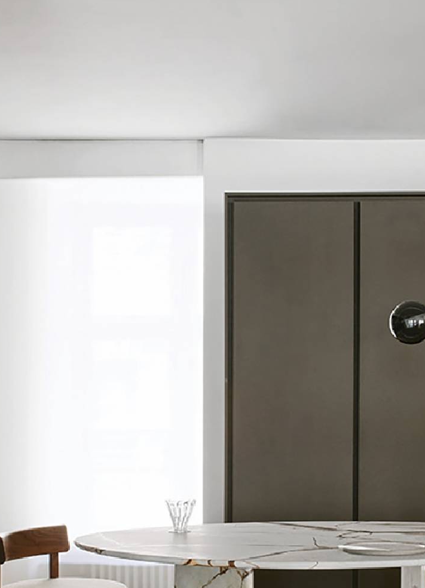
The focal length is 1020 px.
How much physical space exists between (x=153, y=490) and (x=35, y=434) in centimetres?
65

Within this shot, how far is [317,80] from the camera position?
377 cm

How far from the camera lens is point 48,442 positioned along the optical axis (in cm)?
503

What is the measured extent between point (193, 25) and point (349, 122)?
4.05 ft

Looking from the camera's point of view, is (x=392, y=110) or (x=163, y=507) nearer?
(x=392, y=110)

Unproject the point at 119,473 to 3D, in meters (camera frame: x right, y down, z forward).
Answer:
(-0.47, 0.90, 5.07)

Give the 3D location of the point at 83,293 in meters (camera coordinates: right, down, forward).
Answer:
(-0.64, 0.00, 5.15)

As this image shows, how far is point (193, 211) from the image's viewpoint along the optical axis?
519cm

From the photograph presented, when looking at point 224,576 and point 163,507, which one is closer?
point 224,576

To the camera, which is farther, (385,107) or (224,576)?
(385,107)

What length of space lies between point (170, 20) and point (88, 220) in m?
2.09

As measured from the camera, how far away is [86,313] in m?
5.14

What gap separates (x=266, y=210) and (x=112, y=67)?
3.15 feet

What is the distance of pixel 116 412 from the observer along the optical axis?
5108 millimetres

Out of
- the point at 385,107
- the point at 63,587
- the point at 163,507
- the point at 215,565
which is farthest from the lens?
the point at 163,507

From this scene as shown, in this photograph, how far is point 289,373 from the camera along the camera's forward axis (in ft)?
13.9

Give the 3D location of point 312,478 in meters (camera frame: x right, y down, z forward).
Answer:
(0.42, 0.77, 4.20)

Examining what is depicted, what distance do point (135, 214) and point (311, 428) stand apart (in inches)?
62.2

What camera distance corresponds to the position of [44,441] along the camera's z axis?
16.5 feet

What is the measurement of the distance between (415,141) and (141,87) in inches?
53.0

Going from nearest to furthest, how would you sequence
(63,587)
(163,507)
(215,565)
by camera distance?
(215,565), (63,587), (163,507)

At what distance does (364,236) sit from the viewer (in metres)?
4.30

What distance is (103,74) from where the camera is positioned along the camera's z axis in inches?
149
